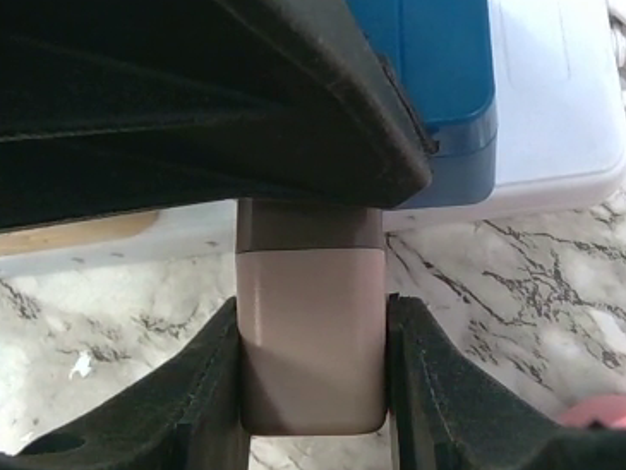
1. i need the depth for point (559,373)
0.172 m.
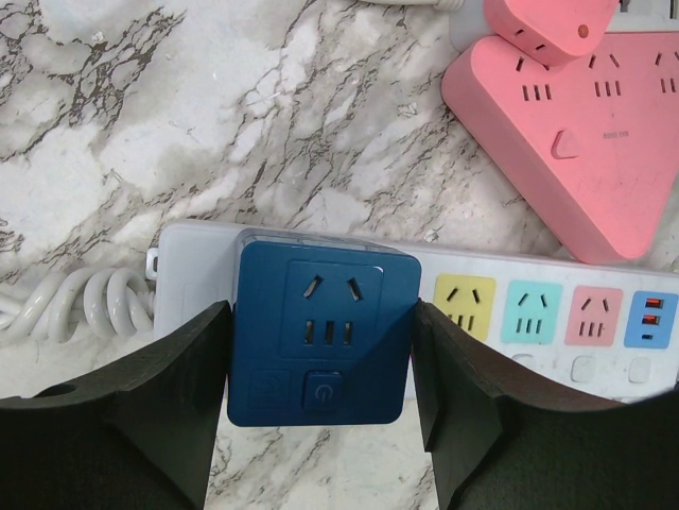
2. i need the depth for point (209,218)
0.203 m.
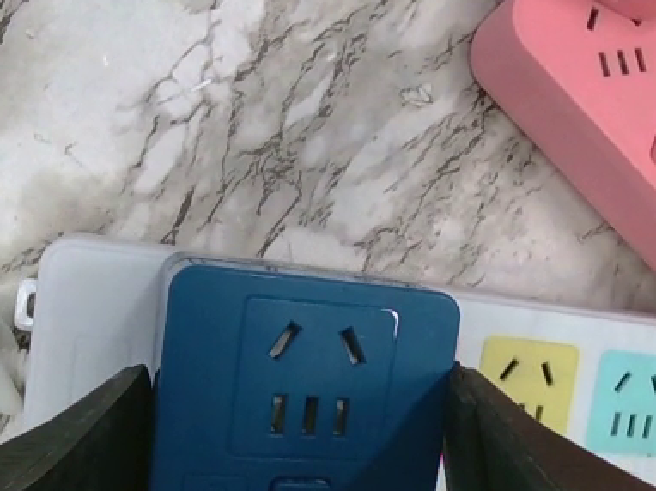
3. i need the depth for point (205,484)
0.124 m.
